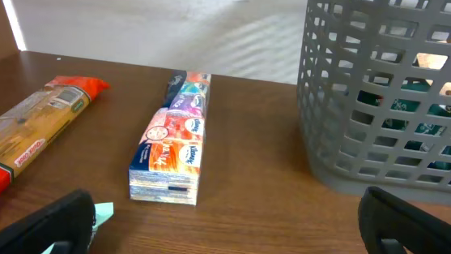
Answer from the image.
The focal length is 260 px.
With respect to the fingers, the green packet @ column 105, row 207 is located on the left.
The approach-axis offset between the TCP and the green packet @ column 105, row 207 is 4 inches.
